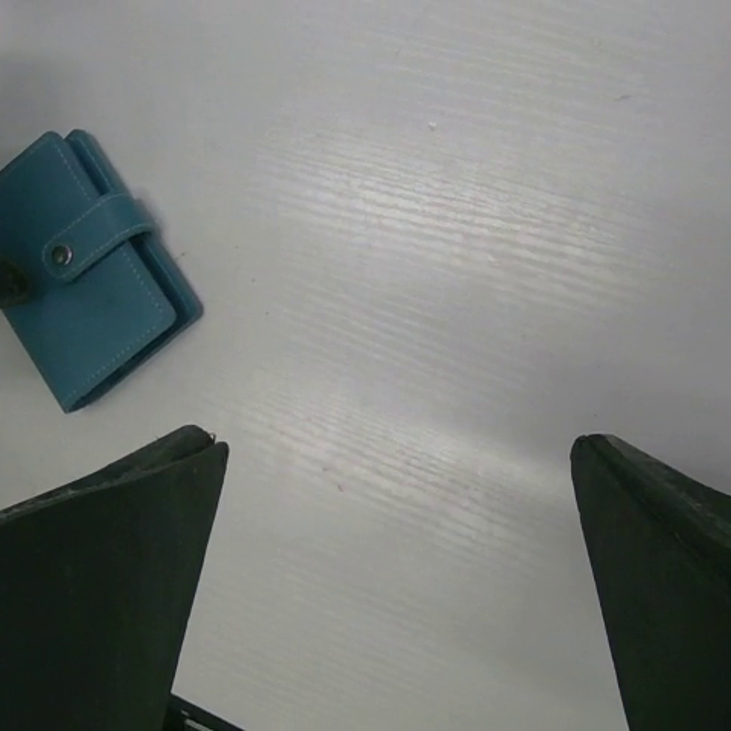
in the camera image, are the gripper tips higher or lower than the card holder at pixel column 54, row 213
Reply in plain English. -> The gripper tips are lower in the camera image.
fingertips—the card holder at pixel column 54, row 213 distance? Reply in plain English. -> The distance from the fingertips to the card holder is 218 mm.
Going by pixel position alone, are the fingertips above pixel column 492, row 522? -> Yes.
